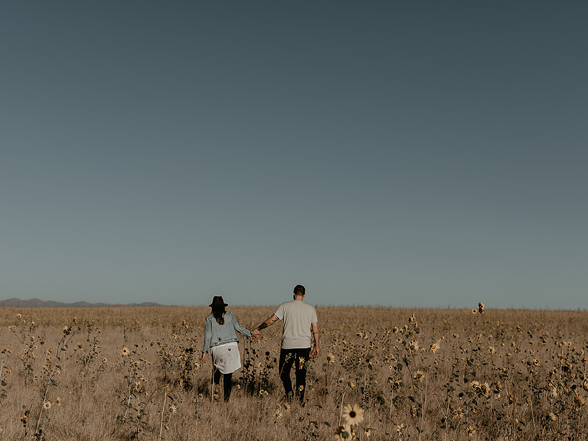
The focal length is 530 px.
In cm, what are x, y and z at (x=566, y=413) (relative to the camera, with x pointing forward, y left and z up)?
(904, -413, -298)

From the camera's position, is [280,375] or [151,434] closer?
[151,434]

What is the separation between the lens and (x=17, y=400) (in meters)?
8.90

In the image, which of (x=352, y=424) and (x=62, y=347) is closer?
(x=352, y=424)

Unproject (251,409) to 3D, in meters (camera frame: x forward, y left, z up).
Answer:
(8.66, 0.73, -3.03)

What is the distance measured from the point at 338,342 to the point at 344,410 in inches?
494

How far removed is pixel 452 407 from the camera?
27.0 ft

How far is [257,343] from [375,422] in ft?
40.5

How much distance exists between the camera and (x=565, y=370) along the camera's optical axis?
6903 mm

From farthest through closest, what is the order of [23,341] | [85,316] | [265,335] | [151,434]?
[85,316] > [265,335] > [23,341] > [151,434]

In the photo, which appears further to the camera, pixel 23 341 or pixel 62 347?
pixel 23 341

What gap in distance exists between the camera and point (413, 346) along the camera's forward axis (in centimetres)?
603

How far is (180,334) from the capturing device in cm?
1864

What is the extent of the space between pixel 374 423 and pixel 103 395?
15.9ft

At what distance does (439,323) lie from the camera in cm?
2869

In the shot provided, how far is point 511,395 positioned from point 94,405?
688cm

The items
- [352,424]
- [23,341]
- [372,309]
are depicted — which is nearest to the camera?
[352,424]

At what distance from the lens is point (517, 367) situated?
525 inches

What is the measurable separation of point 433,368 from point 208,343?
18.7 feet

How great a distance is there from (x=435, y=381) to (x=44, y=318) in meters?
25.7

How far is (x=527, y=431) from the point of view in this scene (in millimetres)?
8296

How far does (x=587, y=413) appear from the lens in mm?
9320

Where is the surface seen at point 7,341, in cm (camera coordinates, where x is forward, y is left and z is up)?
(1716, 971, -413)
